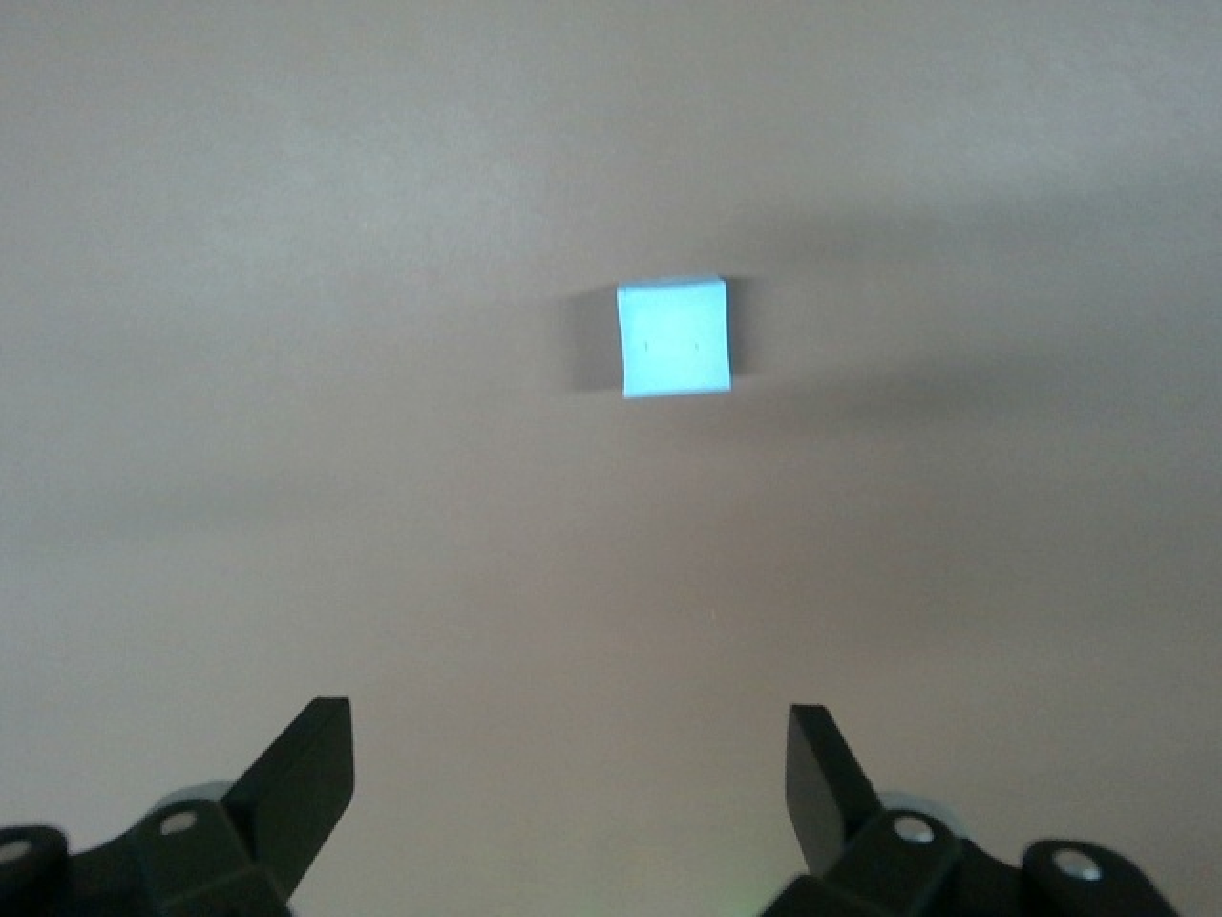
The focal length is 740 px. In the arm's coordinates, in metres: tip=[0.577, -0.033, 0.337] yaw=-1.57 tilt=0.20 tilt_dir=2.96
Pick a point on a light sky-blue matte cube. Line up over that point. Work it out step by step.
Light sky-blue matte cube: at (673, 319)
Going straight down, the gripper lands at: (618, 420)
Gap right in the picture ≈ 0.033 m
Gap up in the picture ≈ 0.069 m
Picture right, in the arm's axes = (cos(yaw), sin(yaw)) = (cos(-1.57), sin(-1.57)) = (0.001, -1.000)
Picture up, in the arm's axes = (-sin(yaw), cos(yaw)) = (1.000, 0.001)
Move = gap right × picture right + gap up × picture up = 0.033 × (0.001, -1.000) + 0.069 × (1.000, 0.001) = (0.069, -0.033) m
Goal = tip + move = (0.577, -0.033) + (0.069, -0.033) = (0.646, -0.066) m
Distance to move = √(0.069² + (-0.033)²) = 0.076 m
Lined up before the move (within 0.02 m)? 0.076 ≥ 0.02, so no
